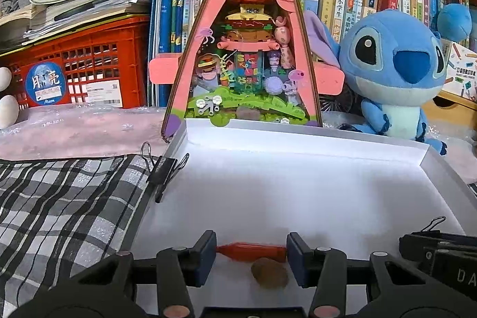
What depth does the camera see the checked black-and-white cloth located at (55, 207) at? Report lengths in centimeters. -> 17.4 cm
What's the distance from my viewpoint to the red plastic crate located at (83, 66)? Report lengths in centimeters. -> 29.4 cm
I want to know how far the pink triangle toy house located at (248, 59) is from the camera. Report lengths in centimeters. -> 24.7 cm
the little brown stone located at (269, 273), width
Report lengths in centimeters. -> 2.2 cm
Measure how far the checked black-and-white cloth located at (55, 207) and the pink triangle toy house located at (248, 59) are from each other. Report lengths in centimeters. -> 23.5 cm
